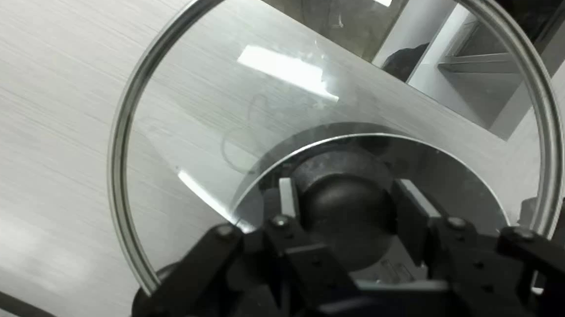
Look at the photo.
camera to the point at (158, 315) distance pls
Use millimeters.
83 millimeters.
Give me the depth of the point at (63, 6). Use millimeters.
341 millimeters.
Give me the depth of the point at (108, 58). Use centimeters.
35.2 centimeters.
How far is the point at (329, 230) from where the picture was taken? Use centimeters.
15.6 centimeters.
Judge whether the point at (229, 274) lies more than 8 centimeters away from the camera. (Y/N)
Y.
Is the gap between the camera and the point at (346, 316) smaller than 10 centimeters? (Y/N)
Y.
